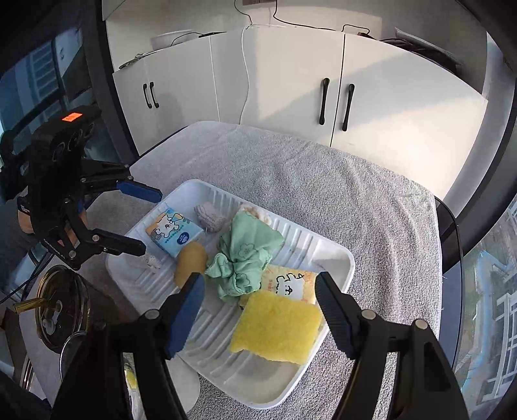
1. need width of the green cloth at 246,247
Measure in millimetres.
43 mm or so.
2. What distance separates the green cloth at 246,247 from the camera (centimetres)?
The depth is 15.0 cm.
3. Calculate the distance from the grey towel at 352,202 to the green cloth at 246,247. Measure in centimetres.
22.8 cm
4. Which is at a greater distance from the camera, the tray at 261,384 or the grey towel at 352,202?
The grey towel, it's more distant.
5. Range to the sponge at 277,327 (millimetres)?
About 144 mm.
